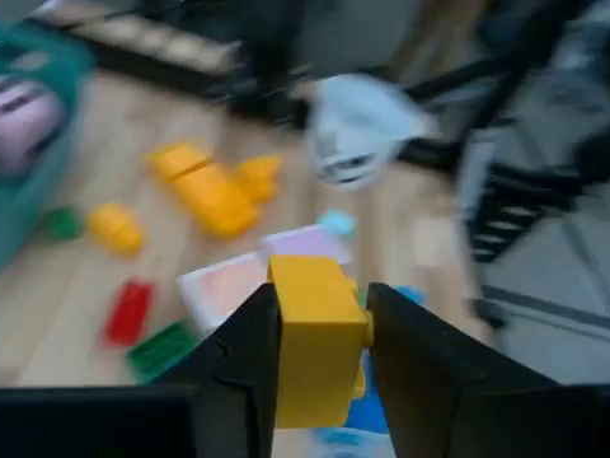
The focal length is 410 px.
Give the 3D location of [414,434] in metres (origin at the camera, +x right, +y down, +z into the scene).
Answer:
(0.020, 0.037, 0.074)

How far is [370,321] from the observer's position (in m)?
0.095

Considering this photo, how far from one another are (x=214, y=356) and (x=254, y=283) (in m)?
0.369

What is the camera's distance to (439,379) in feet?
0.211

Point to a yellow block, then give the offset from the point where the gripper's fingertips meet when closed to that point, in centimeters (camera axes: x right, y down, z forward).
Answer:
(317, 335), offset (-0.3, 0.4, -1.8)

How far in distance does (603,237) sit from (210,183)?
2567 mm

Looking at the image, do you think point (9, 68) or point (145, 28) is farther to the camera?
point (145, 28)

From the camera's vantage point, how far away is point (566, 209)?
0.791 metres

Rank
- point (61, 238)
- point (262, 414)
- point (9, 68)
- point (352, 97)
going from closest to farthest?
1. point (262, 414)
2. point (61, 238)
3. point (9, 68)
4. point (352, 97)

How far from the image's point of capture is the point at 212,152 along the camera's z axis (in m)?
0.595

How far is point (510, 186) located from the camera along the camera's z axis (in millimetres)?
762

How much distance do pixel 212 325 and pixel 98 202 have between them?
0.219m

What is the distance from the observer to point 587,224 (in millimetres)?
2382

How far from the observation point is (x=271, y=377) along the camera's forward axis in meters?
0.078

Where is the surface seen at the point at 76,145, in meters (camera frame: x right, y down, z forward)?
(-0.296, -0.108, 0.521)

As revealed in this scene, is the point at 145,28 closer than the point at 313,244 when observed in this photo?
No

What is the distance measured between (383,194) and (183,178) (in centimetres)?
31.3

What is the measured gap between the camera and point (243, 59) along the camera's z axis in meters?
0.631
